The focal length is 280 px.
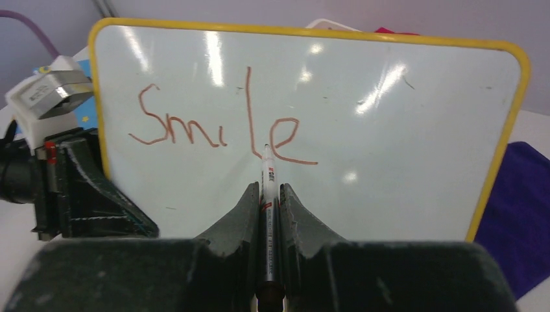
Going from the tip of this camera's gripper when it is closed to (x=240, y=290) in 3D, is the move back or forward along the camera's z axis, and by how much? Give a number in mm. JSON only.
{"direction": "back", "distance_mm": 80}

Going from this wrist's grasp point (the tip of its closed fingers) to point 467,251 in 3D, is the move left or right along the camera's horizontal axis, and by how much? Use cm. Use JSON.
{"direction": "right", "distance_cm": 2.5}

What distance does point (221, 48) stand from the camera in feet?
0.749

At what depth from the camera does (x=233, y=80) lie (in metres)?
0.234

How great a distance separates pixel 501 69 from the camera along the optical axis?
0.664 feet

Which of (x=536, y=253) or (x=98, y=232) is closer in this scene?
(x=98, y=232)

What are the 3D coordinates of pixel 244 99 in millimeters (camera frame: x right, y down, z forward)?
(-25, -49, 237)

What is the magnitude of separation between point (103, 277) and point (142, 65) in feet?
0.821

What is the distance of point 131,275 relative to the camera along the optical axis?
0.106 feet

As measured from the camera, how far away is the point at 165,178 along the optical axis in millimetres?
276

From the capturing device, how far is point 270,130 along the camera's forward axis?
24.2cm

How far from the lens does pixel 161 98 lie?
0.821 ft

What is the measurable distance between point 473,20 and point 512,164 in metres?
0.226

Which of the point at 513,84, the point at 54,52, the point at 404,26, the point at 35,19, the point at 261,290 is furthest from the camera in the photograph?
the point at 54,52

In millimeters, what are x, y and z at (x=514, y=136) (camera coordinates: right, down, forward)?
(389, -32, 448)

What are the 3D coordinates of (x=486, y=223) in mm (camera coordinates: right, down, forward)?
(272, 85, 355)

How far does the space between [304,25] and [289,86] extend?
38.5cm

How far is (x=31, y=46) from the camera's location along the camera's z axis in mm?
604

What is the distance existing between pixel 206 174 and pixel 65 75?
0.143 m

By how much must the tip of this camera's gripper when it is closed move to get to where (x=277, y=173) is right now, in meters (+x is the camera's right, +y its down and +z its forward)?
(0.006, -0.002, 0.104)

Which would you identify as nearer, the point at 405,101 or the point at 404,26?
the point at 405,101

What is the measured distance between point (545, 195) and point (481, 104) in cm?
27.6

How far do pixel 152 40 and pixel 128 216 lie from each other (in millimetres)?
166

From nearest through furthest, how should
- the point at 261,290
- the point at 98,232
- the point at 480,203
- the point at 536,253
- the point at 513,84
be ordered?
the point at 261,290
the point at 513,84
the point at 480,203
the point at 98,232
the point at 536,253

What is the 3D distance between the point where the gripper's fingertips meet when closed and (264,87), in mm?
111

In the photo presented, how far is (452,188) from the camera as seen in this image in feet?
0.761

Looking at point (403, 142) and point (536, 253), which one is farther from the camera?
point (536, 253)
